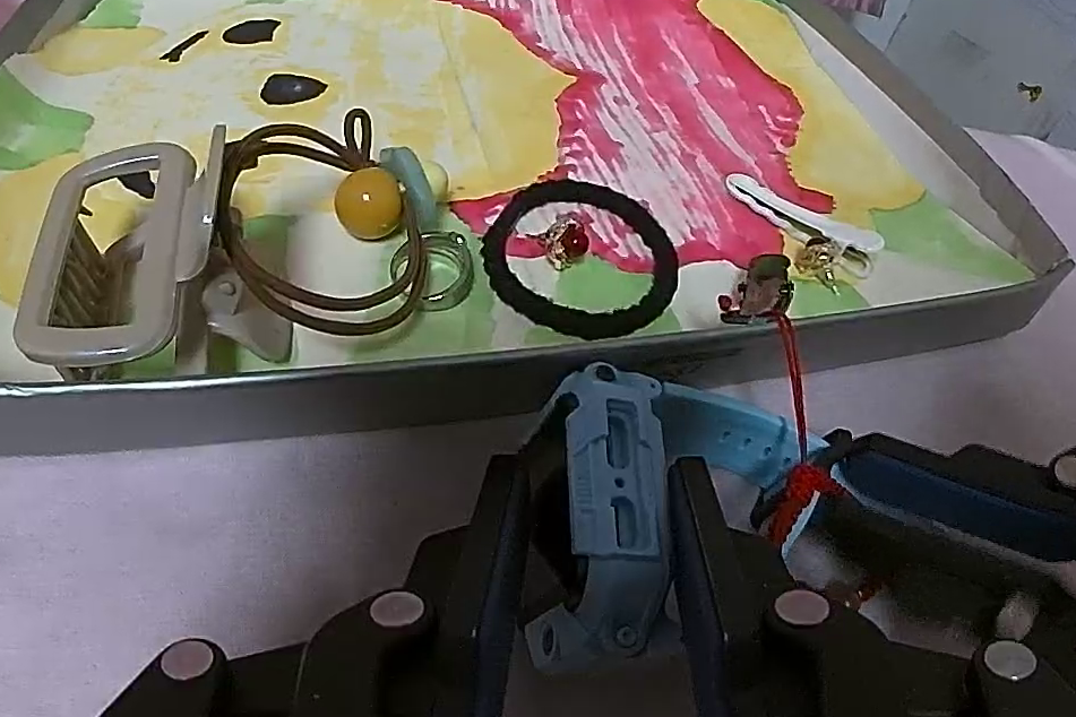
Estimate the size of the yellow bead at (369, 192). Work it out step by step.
True size: about 1.9 cm
Edges: (369, 165), (369, 241)
Apparent size = 241 - 165 = 76 px
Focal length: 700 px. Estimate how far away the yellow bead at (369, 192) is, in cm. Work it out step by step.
Depth = focal length * true size / apparent size = 700 * 1.9 / 76 = 17.5 cm
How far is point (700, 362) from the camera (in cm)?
14.8
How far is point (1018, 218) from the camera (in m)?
0.229
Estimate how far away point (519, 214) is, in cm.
19.2
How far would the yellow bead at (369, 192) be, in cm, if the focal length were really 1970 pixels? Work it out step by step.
Depth = focal length * true size / apparent size = 1970 * 1.9 / 76 = 49.2 cm
